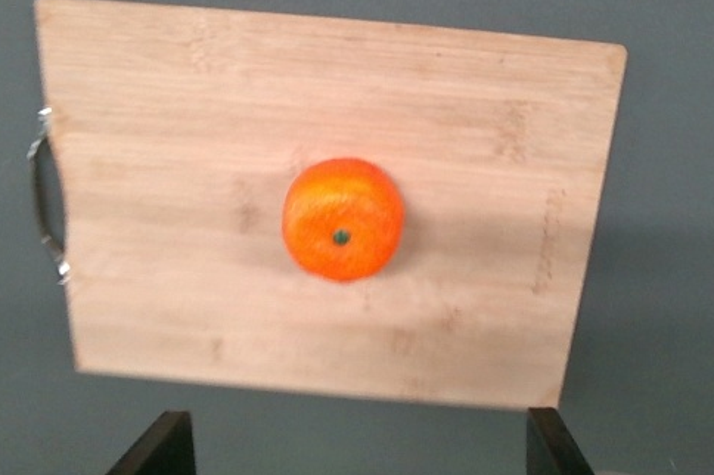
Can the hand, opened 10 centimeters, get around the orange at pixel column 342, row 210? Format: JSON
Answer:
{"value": true}
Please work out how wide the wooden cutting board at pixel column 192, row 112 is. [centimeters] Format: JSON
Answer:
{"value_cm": 32.5}
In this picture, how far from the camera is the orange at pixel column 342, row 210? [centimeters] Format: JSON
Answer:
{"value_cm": 29.4}
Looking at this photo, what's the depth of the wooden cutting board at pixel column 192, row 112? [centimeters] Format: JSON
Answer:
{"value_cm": 33.3}
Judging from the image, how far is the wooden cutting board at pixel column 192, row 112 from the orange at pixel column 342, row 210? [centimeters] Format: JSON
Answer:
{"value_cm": 11.5}
